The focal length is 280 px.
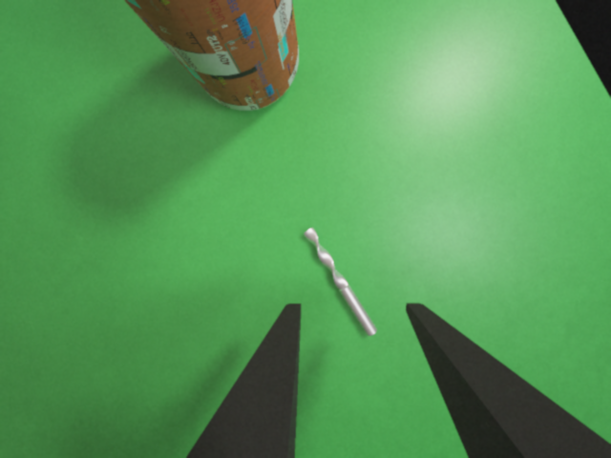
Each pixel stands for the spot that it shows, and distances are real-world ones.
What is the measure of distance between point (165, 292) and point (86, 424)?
111 millimetres

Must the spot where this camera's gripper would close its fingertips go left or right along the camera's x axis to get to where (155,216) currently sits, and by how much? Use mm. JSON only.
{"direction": "left", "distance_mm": 120}

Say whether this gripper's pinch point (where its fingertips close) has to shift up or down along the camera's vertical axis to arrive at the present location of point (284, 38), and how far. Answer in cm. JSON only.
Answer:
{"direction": "up", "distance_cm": 12.3}

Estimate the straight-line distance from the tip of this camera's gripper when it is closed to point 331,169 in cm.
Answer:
9.5

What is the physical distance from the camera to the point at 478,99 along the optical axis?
171 millimetres

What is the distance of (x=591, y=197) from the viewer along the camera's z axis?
170 mm

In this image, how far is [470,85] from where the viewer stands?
0.171 m

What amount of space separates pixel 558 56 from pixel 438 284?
0.156 metres

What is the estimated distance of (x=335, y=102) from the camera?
176mm

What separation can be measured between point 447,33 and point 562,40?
0.069 m

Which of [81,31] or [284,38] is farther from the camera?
[81,31]

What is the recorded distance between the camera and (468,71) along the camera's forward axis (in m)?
0.171

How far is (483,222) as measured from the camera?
0.571ft

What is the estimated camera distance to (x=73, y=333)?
191 millimetres

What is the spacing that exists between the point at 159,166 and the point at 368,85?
14.5 centimetres

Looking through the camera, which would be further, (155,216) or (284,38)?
(155,216)

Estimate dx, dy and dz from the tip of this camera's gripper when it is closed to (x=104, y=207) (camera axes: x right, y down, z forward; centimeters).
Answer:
(-15.5, -4.7, 7.2)

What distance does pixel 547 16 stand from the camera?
167 mm

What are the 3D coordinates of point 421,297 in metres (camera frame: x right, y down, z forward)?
(0.074, 0.044, 0.178)

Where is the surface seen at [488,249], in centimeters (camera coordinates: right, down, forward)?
(11.5, 1.3, 17.4)

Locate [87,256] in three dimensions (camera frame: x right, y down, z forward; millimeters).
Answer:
(-149, 19, 189)

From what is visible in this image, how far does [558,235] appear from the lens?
172 mm

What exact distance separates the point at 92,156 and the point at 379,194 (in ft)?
0.632

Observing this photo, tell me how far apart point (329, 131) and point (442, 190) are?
80 millimetres
